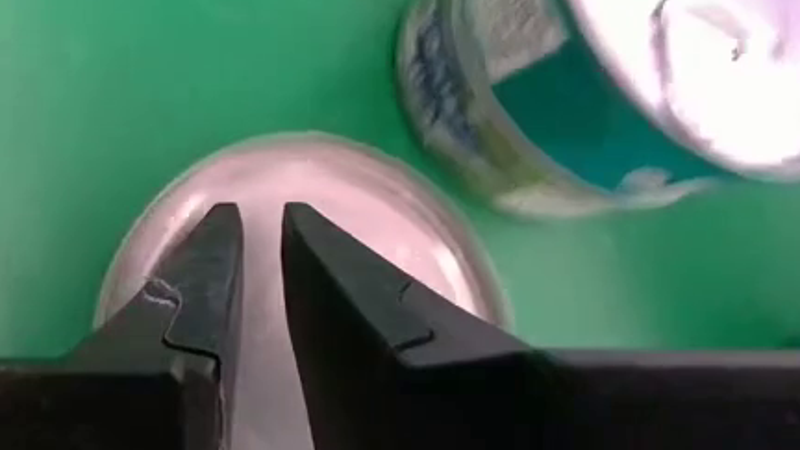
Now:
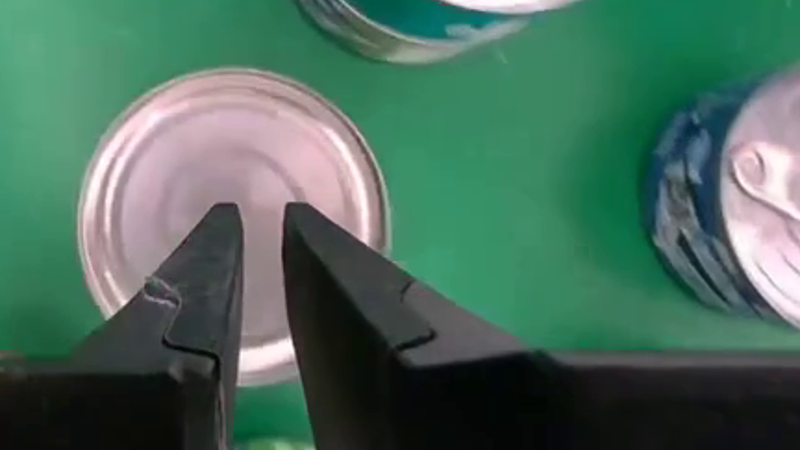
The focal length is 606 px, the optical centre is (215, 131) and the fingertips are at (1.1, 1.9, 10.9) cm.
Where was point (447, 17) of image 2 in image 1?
[650, 156]
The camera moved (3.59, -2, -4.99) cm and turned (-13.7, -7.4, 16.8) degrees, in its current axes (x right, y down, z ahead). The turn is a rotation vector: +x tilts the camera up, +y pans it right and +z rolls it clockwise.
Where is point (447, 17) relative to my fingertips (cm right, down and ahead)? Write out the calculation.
Same point in image 1: (650, 156)
Lens distortion: small
Corrected for the turn = (650, 156) rotated by (13.7, 7.4, -16.8) degrees = (770, -157)
Disparity in x = 770 - 447 = 323 px
Pixels from centre = 770 - 215 = 555 px
Depth = (focal length × move right - pixels from centre × move ahead) / disparity = (606 × 3.59 - 555 × (-4.99)) / 323 = (2175.54 - (-2769.45)) / 323 = 4944.99 / 323 = 15.3 cm
Right of the camera = (x - centre x) × depth / focal length = (447 - 215) × 15.3 / 606 = 5.9 cm
Down from the camera = (y - centre y) × depth / focal length = (17 - 131) × 15.3 / 606 = -2.9 cm
Offset = (right, down, depth) - fingertips = (5.9, -2.9, 15.3) - (1.1, 1.9, 10.9) = (4.8, -4.8, 4.4) cm
Would closing now pinch that exact spot? no
